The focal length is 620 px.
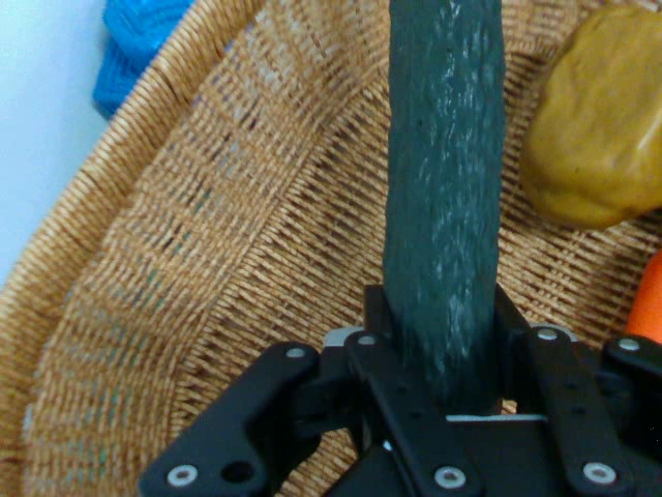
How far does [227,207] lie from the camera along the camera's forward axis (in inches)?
10.82

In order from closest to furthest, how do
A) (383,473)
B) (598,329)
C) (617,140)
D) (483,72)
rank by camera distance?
(383,473) → (483,72) → (617,140) → (598,329)

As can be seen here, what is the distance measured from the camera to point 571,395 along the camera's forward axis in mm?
117

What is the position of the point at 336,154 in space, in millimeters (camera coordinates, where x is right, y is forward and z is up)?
(2, 290, 43)

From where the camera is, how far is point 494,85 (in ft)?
0.523

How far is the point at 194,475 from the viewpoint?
3.98 inches

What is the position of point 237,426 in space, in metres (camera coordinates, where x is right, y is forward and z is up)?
(-0.017, 0.115, -0.033)

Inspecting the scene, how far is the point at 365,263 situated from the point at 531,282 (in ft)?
0.228

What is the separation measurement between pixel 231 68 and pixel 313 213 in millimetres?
72

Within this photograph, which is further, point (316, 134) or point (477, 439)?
point (316, 134)

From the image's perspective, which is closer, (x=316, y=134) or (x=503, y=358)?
(x=503, y=358)

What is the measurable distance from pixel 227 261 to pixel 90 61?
26.2cm

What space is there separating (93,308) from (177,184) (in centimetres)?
5.8

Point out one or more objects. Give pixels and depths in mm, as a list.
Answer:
- rough green shaft [446, 207]: 159 mm

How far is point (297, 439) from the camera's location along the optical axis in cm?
14.2

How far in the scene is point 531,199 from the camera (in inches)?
9.68

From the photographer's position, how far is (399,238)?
167 mm

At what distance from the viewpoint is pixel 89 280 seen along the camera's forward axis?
0.779ft
